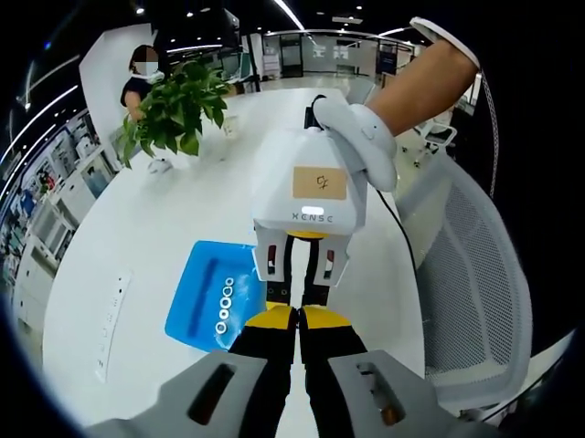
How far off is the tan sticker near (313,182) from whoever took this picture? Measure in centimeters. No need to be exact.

About 9 cm from the camera.

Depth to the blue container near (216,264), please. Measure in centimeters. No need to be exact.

Approximately 32 cm.

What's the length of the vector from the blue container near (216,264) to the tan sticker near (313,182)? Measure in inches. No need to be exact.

Close to 11 in.

